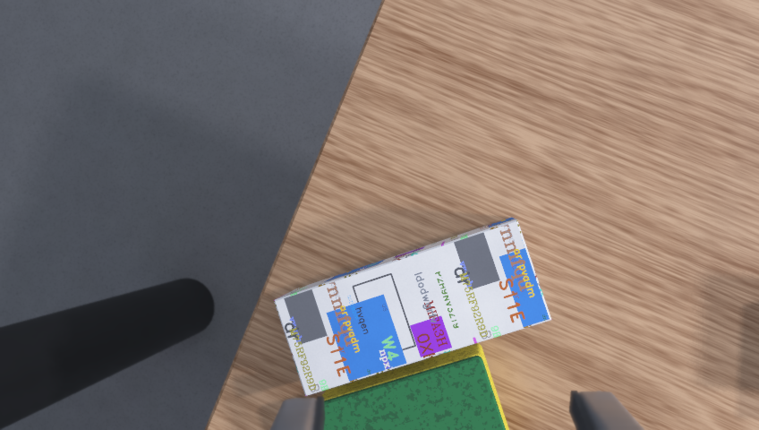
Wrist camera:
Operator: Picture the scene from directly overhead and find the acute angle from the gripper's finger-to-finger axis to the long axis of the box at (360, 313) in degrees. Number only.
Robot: 17
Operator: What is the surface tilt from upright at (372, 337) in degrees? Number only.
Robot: 90
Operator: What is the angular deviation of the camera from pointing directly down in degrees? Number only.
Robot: 8
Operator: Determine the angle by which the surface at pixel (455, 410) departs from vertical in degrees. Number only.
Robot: 90
